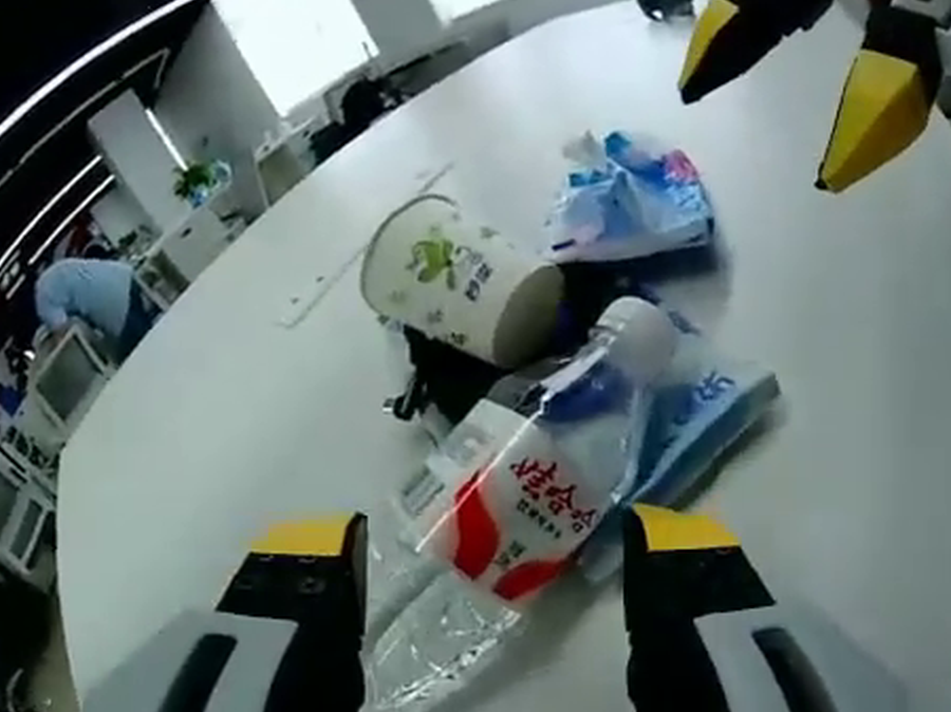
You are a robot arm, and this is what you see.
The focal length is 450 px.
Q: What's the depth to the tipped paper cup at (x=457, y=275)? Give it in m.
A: About 0.19 m.
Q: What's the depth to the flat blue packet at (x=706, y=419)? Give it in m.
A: About 0.15 m.
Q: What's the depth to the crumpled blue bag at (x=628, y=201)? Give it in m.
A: About 0.22 m.
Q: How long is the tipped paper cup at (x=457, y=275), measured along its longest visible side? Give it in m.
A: About 0.10 m.
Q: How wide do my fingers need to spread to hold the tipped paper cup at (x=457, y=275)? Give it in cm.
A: About 6 cm.
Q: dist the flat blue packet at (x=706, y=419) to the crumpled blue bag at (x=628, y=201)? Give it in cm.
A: About 12 cm.
